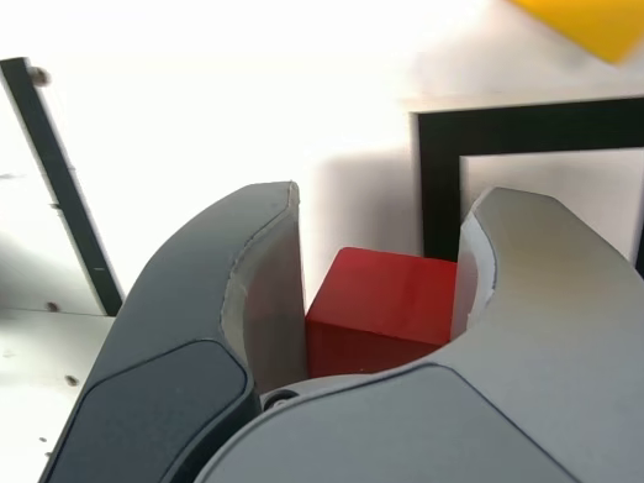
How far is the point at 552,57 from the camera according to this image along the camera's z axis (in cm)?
16.0

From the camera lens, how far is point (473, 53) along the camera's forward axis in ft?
0.544

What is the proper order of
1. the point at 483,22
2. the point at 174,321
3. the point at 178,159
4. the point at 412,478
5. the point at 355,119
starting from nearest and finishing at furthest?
1. the point at 412,478
2. the point at 174,321
3. the point at 483,22
4. the point at 355,119
5. the point at 178,159

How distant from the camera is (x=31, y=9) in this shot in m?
0.198

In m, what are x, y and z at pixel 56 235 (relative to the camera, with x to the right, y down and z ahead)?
(-0.149, -0.003, 0.263)

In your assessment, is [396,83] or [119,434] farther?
[396,83]

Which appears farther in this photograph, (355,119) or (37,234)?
(37,234)

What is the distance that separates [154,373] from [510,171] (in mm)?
154

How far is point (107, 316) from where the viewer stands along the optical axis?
286 mm

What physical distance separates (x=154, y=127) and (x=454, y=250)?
5.58 inches

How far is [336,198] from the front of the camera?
207 millimetres

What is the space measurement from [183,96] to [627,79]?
0.164m

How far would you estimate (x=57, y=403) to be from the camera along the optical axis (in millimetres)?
352

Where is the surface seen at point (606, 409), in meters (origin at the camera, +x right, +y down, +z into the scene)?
(0.033, 0.019, 0.057)

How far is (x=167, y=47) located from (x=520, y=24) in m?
0.133

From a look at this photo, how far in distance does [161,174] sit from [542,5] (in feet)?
0.555

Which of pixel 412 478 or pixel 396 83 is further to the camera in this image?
pixel 396 83

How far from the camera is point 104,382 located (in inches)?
2.72

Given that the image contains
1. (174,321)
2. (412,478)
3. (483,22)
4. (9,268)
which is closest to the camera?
(412,478)

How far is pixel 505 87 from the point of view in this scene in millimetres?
168

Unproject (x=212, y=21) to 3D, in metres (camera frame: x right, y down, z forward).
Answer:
(-0.042, -0.085, 0.182)

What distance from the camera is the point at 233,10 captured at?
0.584 ft

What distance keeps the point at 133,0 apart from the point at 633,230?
211mm
